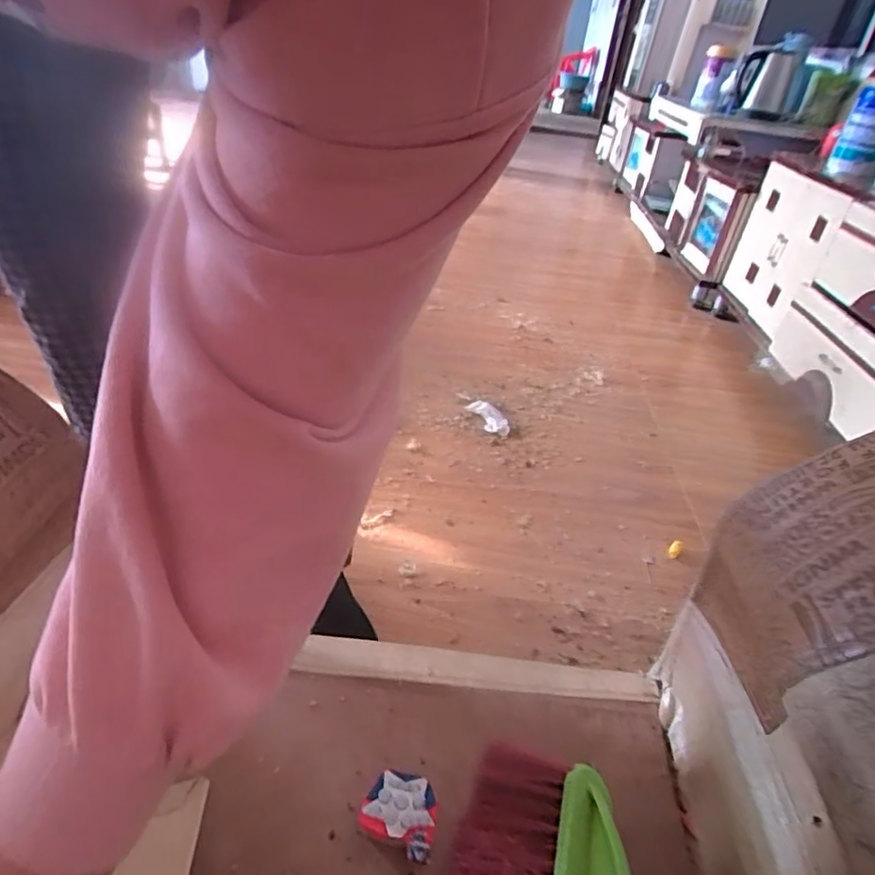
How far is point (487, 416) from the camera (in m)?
1.227
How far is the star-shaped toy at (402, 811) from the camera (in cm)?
46.2
